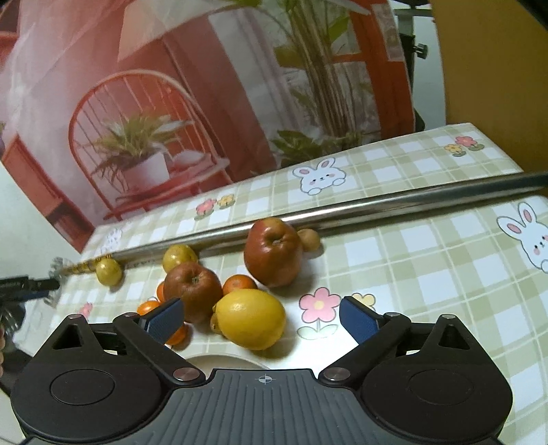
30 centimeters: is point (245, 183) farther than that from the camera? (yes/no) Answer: yes
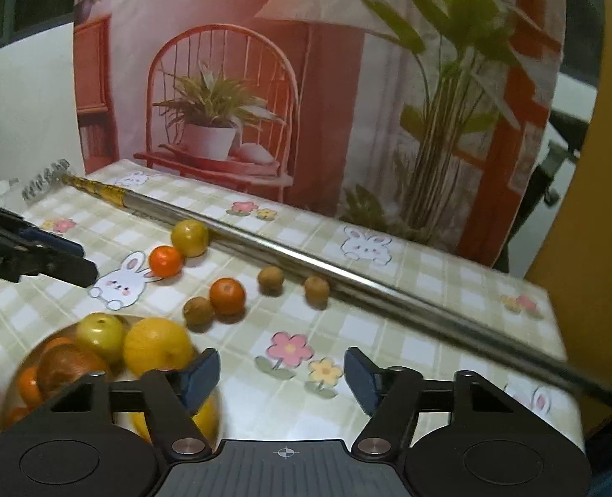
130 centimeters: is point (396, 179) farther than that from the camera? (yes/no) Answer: no
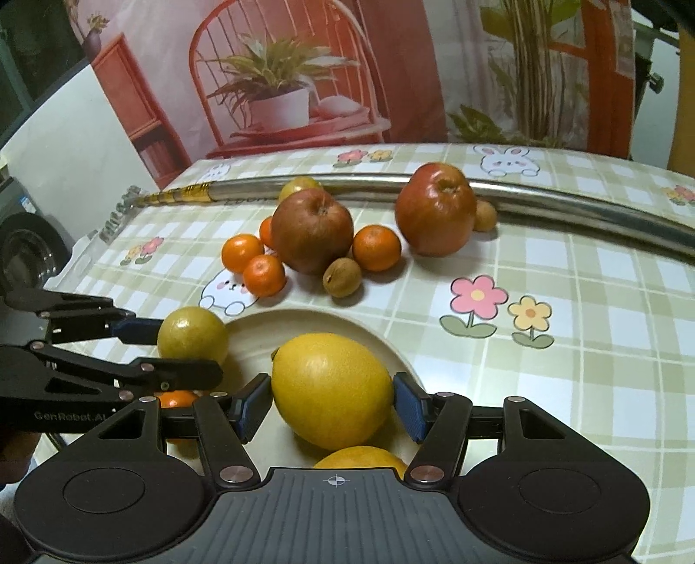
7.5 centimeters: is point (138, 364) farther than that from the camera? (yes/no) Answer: yes
